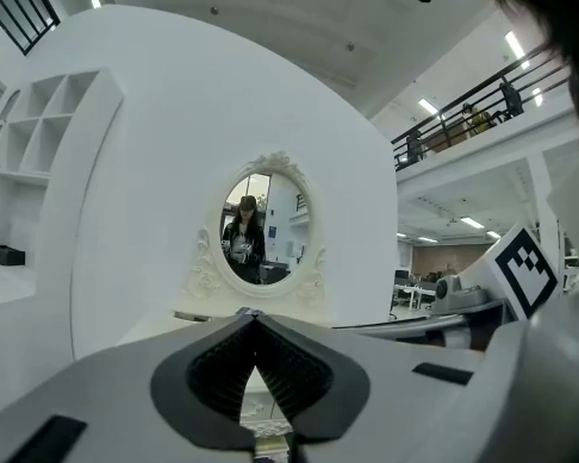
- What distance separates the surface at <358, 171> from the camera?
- 110.4 centimetres
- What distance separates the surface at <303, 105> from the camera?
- 102.8 centimetres
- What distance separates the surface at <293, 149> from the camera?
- 95.9 centimetres
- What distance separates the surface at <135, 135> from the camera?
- 67.1 centimetres
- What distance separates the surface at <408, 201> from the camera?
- 385.4 centimetres
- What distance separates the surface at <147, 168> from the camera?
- 69.2 centimetres
